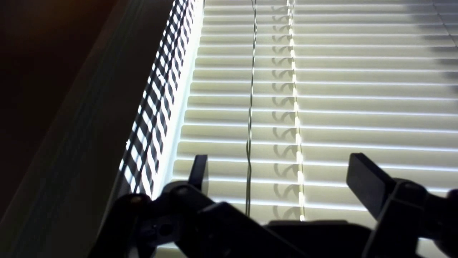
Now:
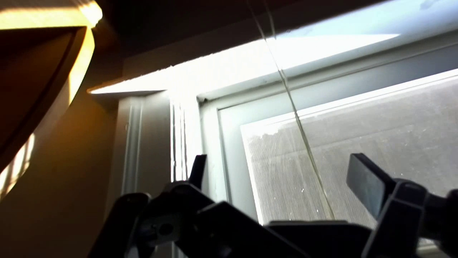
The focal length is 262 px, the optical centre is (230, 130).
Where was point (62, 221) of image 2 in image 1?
[57, 40]
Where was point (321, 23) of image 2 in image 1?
out of view
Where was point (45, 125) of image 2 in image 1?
out of view
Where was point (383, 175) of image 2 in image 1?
on the gripper
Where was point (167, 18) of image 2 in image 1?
out of view
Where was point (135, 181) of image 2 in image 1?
[133, 26]
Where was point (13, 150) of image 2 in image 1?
out of view
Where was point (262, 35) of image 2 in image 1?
out of view
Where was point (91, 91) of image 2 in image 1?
out of view
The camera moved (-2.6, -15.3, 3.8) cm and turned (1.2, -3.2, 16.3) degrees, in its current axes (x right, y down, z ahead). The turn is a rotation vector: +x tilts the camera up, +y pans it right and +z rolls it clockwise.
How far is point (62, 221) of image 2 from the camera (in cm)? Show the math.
In image 1: (57, 40)
Lens distortion: small
Corrected for the turn = (57, 40) rotated by (-1.2, 3.2, -16.3) degrees = (61, 97)
Disparity in y = 97 − 221 = -124 px
Pixels from centre = 97 − 130 = -33 px
Depth = (focal length × move down − pixels from centre × move ahead) ÷ disparity = (262 × (-15.3) − (-33) × 3.8) ÷ (-124) = (-4008.6 − (-125.4)) ÷ (-124) = -3883.2 ÷ (-124) = 31.3 cm
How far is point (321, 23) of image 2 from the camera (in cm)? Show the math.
In image 1: out of view, so can't triangulate
Depth by eye ≈ 32.8 cm
